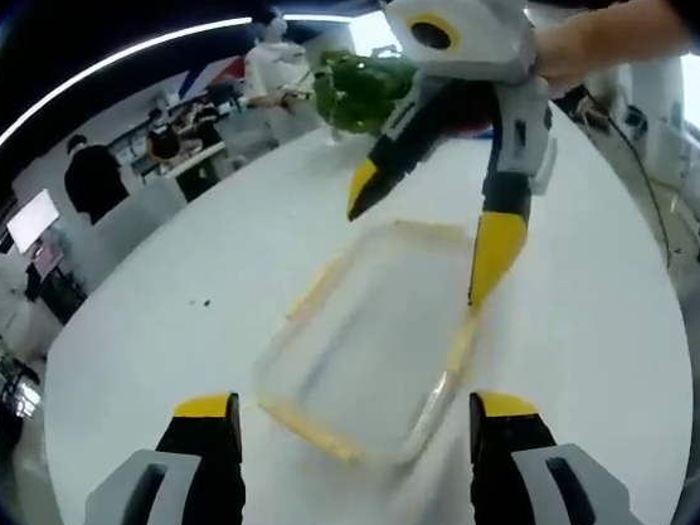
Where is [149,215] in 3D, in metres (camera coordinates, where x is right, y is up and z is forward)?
(-0.645, 0.156, 0.672)

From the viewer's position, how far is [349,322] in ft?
0.809

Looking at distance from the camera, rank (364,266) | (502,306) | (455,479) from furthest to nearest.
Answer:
(364,266) > (502,306) > (455,479)

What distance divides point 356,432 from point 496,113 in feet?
0.747

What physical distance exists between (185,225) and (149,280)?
0.747 feet

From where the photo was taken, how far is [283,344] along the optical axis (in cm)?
24.4

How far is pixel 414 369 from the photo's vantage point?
0.634 ft

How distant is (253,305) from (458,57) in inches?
12.15

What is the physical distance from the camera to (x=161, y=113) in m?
2.495

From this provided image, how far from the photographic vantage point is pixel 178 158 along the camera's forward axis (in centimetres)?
228.6

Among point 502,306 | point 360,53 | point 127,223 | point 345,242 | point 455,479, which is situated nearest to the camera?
point 455,479

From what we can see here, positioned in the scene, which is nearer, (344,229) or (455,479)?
(455,479)

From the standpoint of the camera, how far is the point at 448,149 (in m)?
0.555

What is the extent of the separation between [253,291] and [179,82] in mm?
4113

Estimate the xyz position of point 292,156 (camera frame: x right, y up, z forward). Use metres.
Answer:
(-0.195, 0.361, 0.847)

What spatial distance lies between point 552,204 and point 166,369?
1.863 feet

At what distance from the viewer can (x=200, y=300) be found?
338 mm

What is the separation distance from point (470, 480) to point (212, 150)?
8.876ft

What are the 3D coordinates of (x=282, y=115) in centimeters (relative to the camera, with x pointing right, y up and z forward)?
(-33.6, 73.4, 115.7)

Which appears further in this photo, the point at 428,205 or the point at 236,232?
the point at 236,232

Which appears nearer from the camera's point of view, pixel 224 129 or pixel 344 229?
pixel 344 229

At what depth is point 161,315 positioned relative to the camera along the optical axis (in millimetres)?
338

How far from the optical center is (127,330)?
332mm
